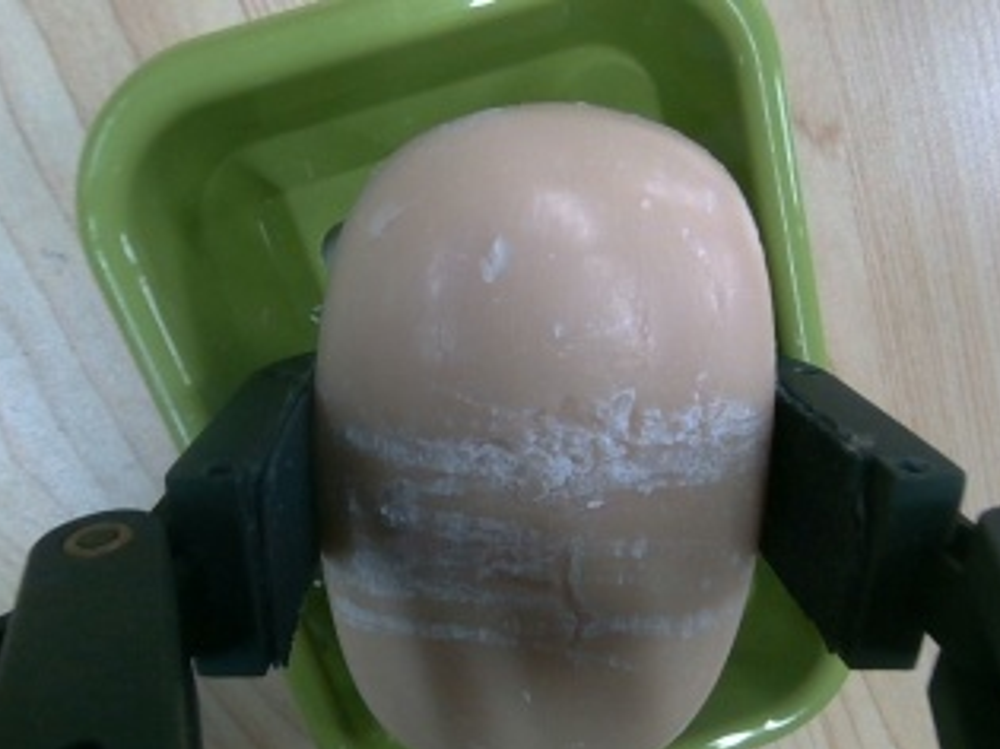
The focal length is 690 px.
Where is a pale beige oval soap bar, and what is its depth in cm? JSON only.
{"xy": [547, 344], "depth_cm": 7.1}
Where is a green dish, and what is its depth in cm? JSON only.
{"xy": [246, 134], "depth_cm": 9.6}
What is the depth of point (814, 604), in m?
0.081
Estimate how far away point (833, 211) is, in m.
0.137
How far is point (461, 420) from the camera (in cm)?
7.4
